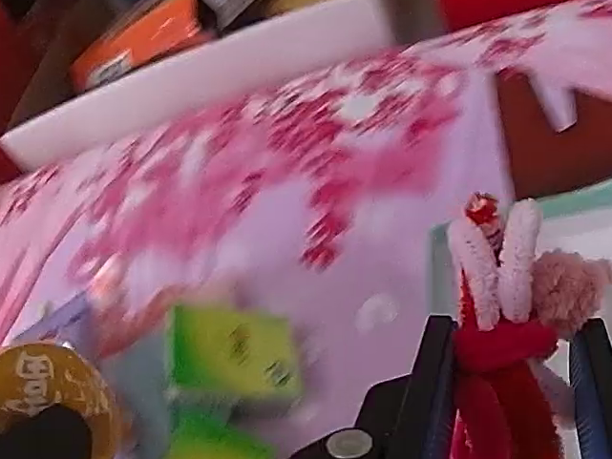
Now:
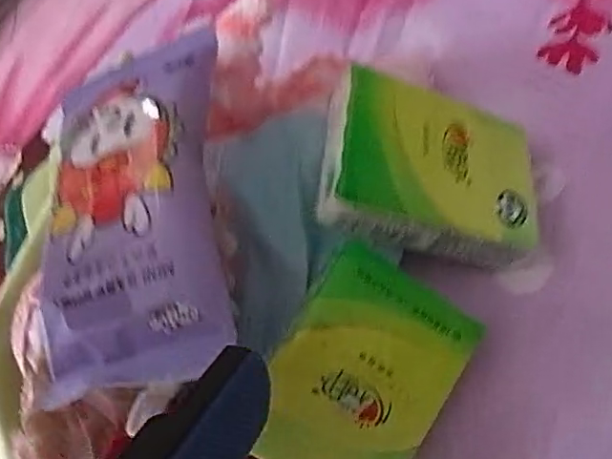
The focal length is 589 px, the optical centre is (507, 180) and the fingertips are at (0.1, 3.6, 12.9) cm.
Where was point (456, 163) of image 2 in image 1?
[239, 353]
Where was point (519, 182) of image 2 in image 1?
[284, 356]
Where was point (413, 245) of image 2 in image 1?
[229, 404]
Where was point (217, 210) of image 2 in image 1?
[115, 403]
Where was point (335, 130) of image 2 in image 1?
[166, 346]
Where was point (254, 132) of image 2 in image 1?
[129, 348]
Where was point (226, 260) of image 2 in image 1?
[127, 431]
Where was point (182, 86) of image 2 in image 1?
[79, 332]
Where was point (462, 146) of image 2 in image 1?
[242, 341]
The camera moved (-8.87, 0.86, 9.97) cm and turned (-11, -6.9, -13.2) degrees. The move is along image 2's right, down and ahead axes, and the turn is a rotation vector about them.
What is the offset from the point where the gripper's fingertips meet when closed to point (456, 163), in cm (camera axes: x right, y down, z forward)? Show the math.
In image 1: (239, 353)
Lens distortion: too large to triangulate
Depth ≈ 16.8 cm
Right of the camera = (x − centre x) × depth / focal length = (456 − 507) × 16.8 / 589 = -1.5 cm
Down from the camera = (y − centre y) × depth / focal length = (163 − 180) × 16.8 / 589 = -0.5 cm
From the fingertips = (right, down, depth) − fingertips = (-1.5, -0.5, 16.8) − (0.1, 3.6, 12.9) = (-1.6, -4.1, 3.9) cm
Between the fingers? no
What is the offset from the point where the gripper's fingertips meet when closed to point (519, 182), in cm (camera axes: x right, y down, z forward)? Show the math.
In image 1: (284, 356)
Lens distortion: too large to triangulate
Depth ≈ 18.1 cm
Right of the camera = (x − centre x) × depth / focal length = (519 − 507) × 18.1 / 589 = 0.4 cm
Down from the camera = (y − centre y) × depth / focal length = (182 − 180) × 18.1 / 589 = 0.1 cm
From the fingertips = (right, down, depth) − fingertips = (0.4, 0.1, 18.1) − (0.1, 3.6, 12.9) = (0.3, -3.5, 5.2) cm
Between the fingers? no
